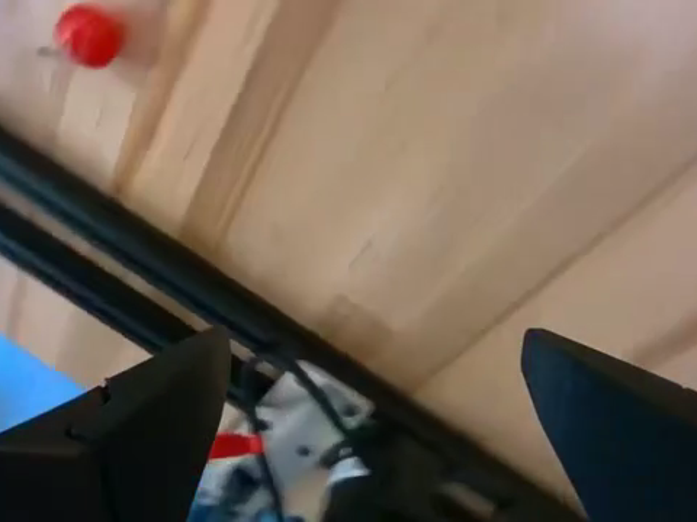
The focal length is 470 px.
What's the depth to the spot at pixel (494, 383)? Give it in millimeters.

257 millimeters.

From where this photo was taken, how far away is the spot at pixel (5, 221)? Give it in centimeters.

28.1 centimeters.

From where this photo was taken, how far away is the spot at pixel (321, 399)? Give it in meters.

0.266 meters.

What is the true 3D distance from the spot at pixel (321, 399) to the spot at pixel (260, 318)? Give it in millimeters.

58 millimeters.

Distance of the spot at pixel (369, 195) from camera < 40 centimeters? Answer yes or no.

Yes.

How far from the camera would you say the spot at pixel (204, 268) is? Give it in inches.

10.3 inches.

